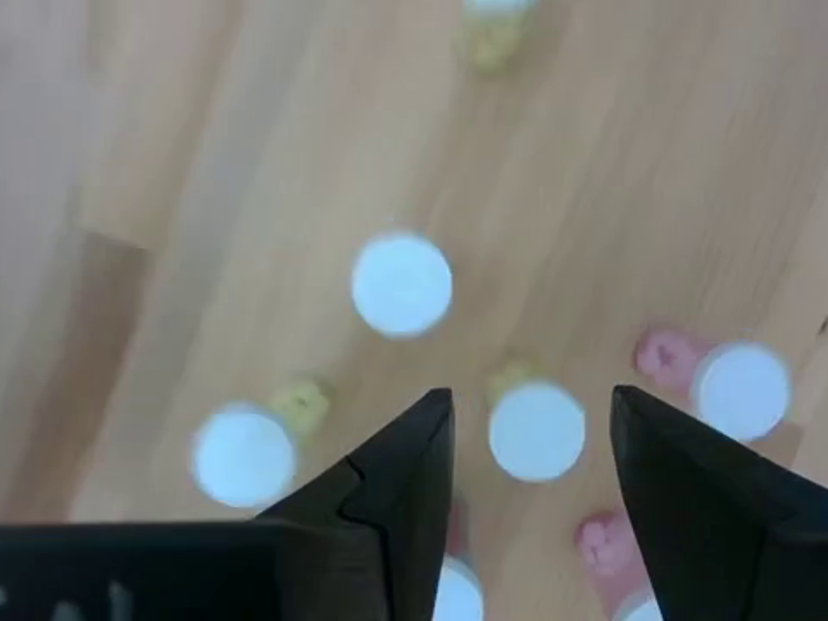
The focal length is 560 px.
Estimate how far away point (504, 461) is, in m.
0.153
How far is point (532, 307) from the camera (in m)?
0.210
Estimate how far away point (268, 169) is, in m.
0.199
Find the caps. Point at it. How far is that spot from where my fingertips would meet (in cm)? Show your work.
Where the fingertips would meet: pixel (533, 413), depth ~ 11.0 cm
Caps: pixel (537, 432), depth ~ 15.4 cm
Ahead = object depth - fingertip depth = 15.4 - 11.0 = 4.4 cm
Right of the fingertips ~ 0.5 cm
Down from the fingertips ~ 1.3 cm
Total distance = sqrt(ahead**2 + right**2 + down**2) = sqrt(4.4**2 + 0.5**2 + 1.3**2) = 4.6 cm
